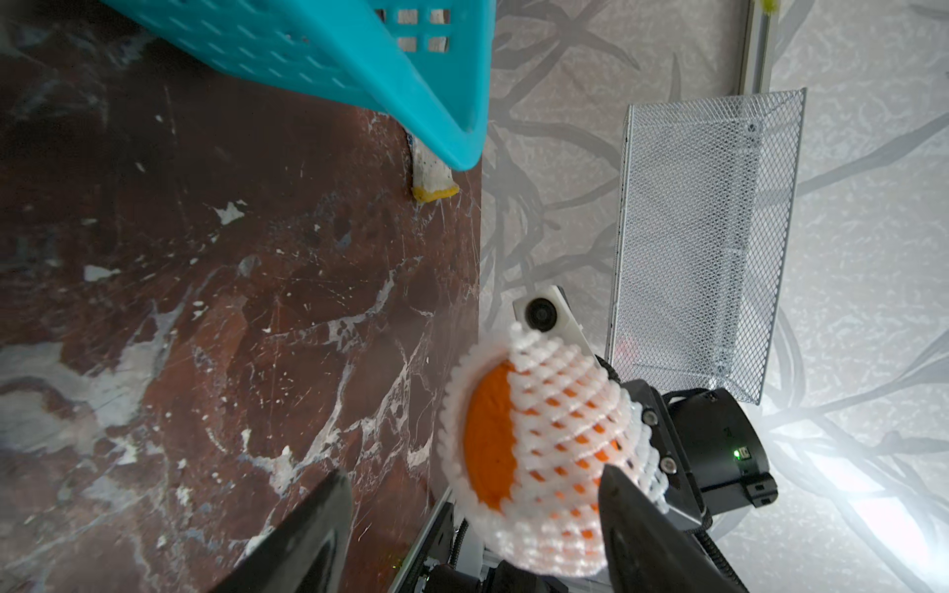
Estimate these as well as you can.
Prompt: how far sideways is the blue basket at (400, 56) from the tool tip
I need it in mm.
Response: left 16

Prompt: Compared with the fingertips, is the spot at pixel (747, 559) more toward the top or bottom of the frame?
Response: Bottom.

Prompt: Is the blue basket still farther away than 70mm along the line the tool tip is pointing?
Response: No.

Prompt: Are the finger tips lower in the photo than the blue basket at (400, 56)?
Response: Yes.

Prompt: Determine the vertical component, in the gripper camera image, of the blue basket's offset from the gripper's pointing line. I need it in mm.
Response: up 99

